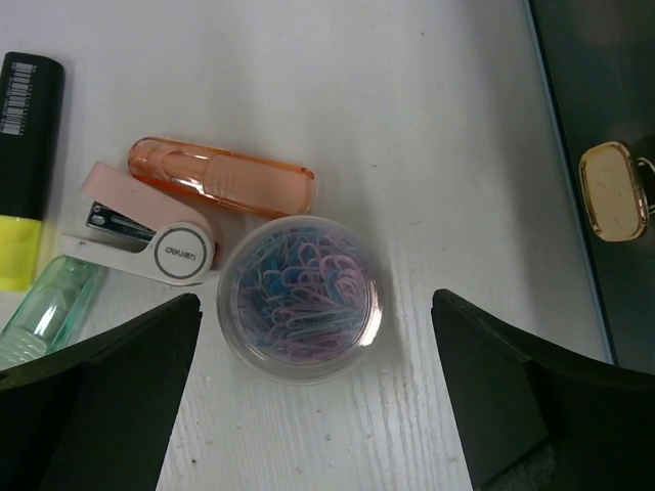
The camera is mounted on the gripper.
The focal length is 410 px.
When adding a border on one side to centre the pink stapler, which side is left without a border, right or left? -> right
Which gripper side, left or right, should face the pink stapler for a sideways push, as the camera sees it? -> left
